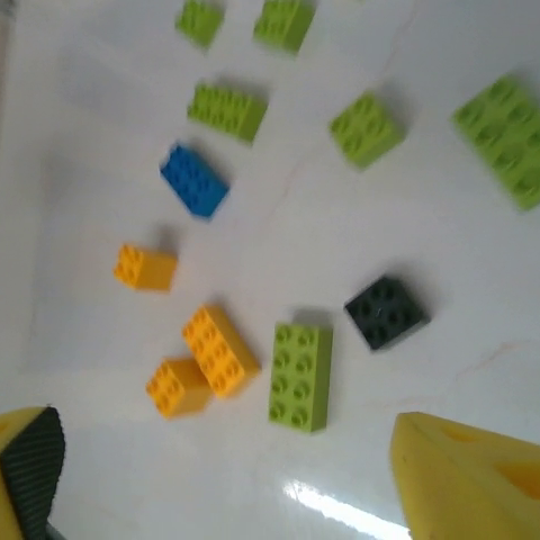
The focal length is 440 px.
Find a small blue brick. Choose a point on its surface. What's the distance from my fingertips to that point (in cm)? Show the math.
Where the fingertips would meet: at (225, 428), depth: about 9.4 cm
Small blue brick: at (200, 188), depth: about 34.3 cm
Ahead = object depth - fingertip depth = 34.3 - 9.4 = 24.9 cm
Right of the fingertips: about -1.6 cm
Down from the fingertips: about -9.7 cm
Distance = sqrt(ahead^2 + right^2 + down^2) = sqrt(24.9^2 + (-1.6)^2 + (-9.7)^2) = 26.8 cm
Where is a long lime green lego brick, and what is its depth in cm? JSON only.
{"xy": [530, 154], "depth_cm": 20.9}
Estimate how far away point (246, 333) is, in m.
0.32
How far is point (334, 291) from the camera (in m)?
0.28
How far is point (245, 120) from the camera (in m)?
0.32
